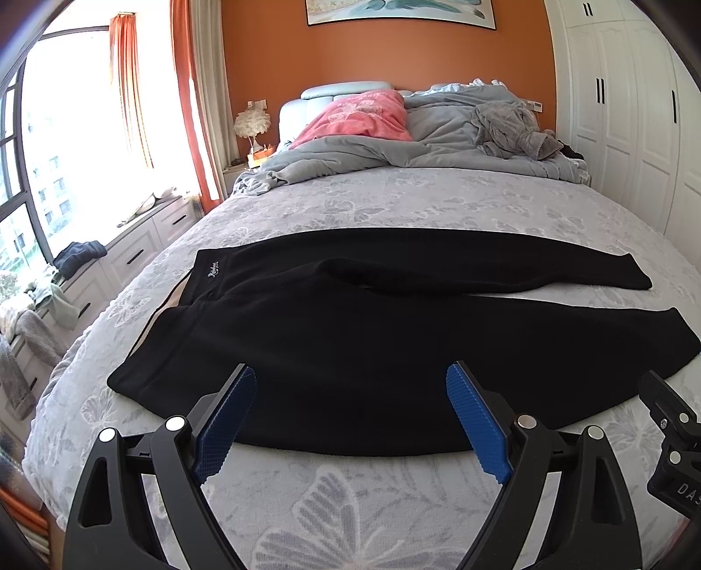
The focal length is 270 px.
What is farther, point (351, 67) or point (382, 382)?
point (351, 67)

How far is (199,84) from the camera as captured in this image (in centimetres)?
117.7

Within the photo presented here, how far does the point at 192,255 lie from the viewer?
1.712 feet

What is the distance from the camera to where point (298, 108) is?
149.6cm

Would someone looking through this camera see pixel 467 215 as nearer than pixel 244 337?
No

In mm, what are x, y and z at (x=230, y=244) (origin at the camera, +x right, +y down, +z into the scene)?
(-261, -107, 538)

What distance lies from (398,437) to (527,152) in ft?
4.493

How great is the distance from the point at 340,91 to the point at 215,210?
129.7 cm

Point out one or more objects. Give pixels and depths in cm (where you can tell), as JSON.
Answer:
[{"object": "pink pillow", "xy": [364, 116], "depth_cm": 106.7}, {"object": "window", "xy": [66, 154]}, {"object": "rumpled grey duvet", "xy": [394, 149], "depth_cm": 98.7}, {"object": "butterfly-patterned bedspread", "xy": [333, 504], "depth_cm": 15.8}, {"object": "black pants", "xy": [351, 329], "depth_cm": 28.2}, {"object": "crumpled grey garment", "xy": [508, 127], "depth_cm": 96.8}]

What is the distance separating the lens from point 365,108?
3.579 ft

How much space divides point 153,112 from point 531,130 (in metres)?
2.540

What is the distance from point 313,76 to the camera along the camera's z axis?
154.4 centimetres

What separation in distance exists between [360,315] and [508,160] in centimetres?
120.1

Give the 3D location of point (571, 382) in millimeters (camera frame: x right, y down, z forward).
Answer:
(218, 87, 195)

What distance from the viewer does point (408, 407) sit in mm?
208

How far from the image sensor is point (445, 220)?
54.4 centimetres

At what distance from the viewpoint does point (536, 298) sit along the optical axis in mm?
319

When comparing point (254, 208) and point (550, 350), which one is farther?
point (254, 208)
